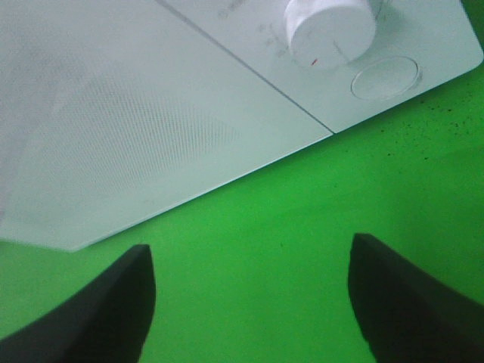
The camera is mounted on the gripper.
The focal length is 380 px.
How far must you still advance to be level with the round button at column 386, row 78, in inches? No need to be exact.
4 in

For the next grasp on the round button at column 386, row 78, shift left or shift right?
right

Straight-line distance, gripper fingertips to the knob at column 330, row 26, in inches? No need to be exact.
4 in

